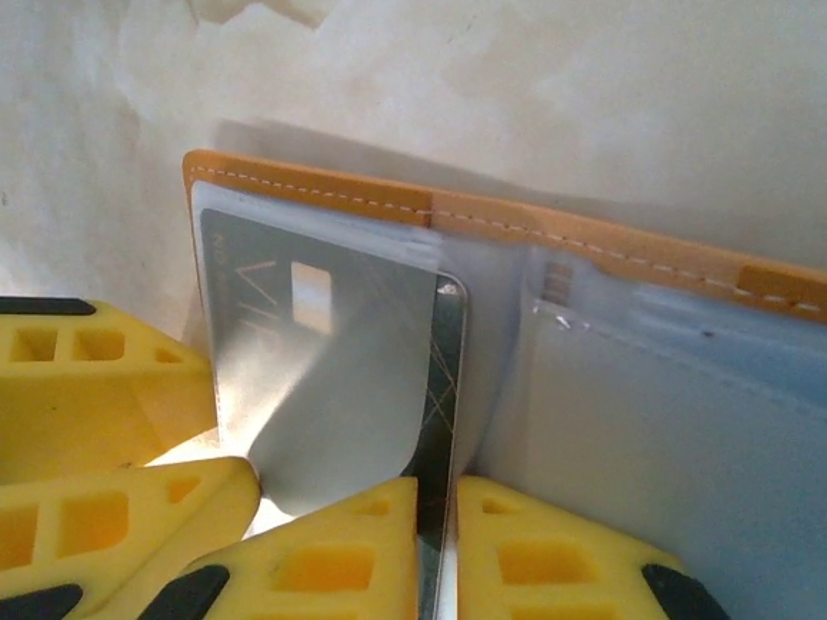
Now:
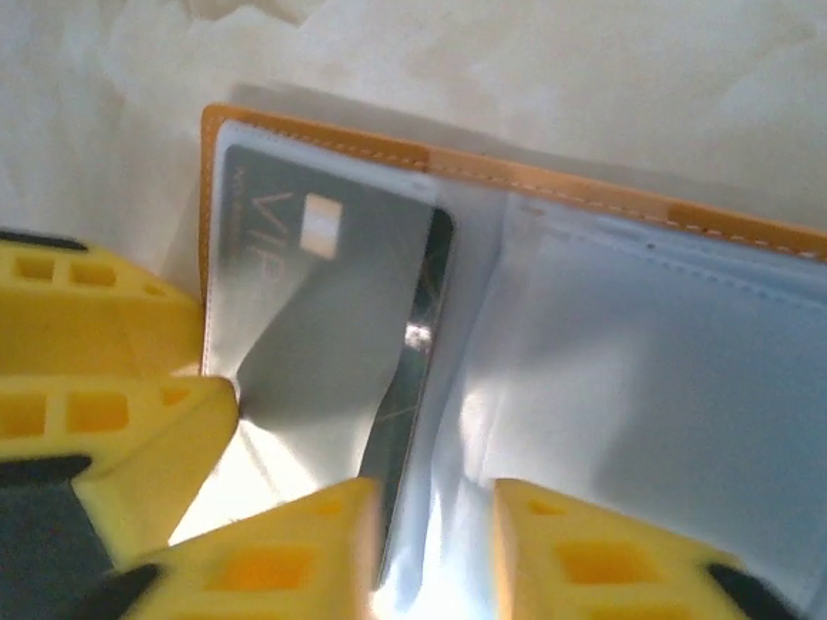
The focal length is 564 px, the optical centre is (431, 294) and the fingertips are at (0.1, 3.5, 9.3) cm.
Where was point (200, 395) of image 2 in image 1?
[211, 483]
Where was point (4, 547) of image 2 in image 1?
out of view
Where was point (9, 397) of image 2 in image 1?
out of view
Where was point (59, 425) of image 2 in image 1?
[49, 546]
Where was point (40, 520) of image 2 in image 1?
out of view
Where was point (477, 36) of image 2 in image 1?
[546, 37]
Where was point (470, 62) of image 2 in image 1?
[538, 72]
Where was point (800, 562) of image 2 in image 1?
out of view
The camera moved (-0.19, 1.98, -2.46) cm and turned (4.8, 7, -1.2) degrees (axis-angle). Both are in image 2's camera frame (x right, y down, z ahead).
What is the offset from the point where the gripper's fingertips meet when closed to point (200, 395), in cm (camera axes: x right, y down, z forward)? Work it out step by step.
Same point in image 1: (211, 483)
Lens distortion: small
Corrected for the turn = (211, 483) rotated by (-4.8, -7, 1.2) degrees = (113, 545)
Parallax in y = 545 - 395 = 150 px
Pixels from centre = 545 - 294 = 251 px
Depth = (focal length * move down - pixels from centre * move ahead) / parallax = (564 * 1.98 - 251 * (-2.46)) / 150 = (1116.72 - (-617.46)) / 150 = 1734.18 / 150 = 11.6 cm
Right of the camera = (x - centre x) * depth / focal length = (200 - 431) * 11.6 / 564 = -4.8 cm
Down from the camera = (y - centre y) * depth / focal length = (395 - 294) * 11.6 / 564 = 2.1 cm
Offset = (right, down, depth) - fingertips = (-4.8, 2.1, 11.6) - (0.1, 3.5, 9.3) = (-4.9, -1.4, 2.3) cm
Is that point where the fingertips would close? no
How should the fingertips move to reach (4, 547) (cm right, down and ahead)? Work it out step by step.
Same point in image 1: out of view, so can't triangulate
Estimated depth: about 8.7 cm
Right of the camera = (x - centre x) * depth / focal length = (4 - 431) * 8.7 / 564 = -6.6 cm
Down from the camera = (y - centre y) * depth / focal length = (547 - 294) * 8.7 / 564 = 3.9 cm
Offset = (right, down, depth) - fingertips = (-6.6, 3.9, 8.7) - (0.1, 3.5, 9.3) = (-6.7, 0.4, -0.6) cm
Is that point where the fingertips would close? no
